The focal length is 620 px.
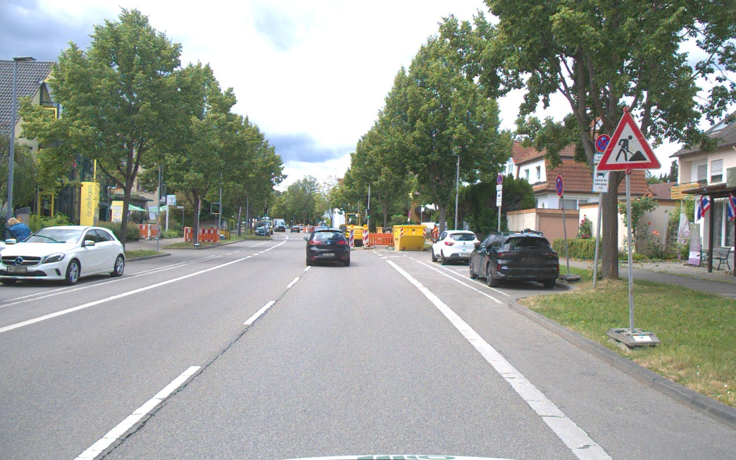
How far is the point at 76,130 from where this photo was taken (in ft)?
78.2

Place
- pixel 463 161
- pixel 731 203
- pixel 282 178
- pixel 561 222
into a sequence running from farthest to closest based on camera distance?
pixel 282 178 > pixel 463 161 > pixel 561 222 > pixel 731 203

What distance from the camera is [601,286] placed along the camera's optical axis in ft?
49.9

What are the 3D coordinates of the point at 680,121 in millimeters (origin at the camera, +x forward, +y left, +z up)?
(16993, -8411, 2736)

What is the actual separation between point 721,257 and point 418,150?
73.9 feet

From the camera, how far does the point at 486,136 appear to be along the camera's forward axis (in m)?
40.1

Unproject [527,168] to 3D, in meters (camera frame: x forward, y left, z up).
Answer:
(53.11, -13.15, 4.69)

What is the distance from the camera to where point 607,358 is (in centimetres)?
756

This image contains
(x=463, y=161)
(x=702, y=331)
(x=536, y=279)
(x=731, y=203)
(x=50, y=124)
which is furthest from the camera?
(x=463, y=161)

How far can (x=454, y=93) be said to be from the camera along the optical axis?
3947 centimetres

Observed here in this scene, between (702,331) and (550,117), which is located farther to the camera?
(550,117)

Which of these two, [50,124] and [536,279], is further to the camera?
[50,124]

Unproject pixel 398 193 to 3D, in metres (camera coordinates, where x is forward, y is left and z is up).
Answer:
(72.19, -2.81, 3.67)

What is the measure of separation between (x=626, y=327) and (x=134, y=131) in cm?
2319

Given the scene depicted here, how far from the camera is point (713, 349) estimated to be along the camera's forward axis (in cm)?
748

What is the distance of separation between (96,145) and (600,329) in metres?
21.5

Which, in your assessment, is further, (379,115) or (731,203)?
(379,115)

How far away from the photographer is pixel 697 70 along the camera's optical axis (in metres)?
16.1

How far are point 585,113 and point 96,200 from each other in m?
30.5

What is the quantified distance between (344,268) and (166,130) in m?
10.8

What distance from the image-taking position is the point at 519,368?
23.0 feet

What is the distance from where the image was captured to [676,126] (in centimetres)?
1705

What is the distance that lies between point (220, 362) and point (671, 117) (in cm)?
1461
